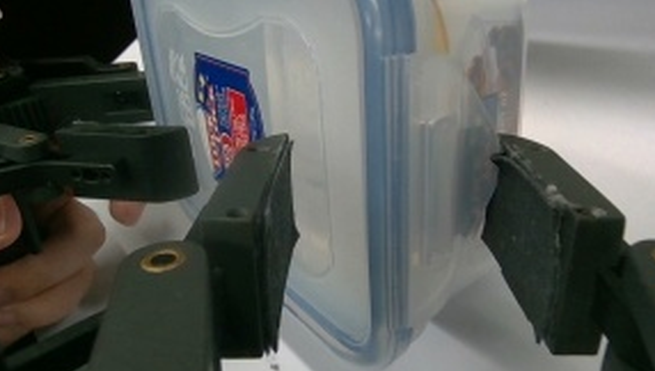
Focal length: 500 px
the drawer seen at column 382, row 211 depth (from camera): Not in view.
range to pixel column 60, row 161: 15.1cm.
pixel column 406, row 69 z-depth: 7.9cm.
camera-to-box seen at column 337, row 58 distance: 8.9cm.
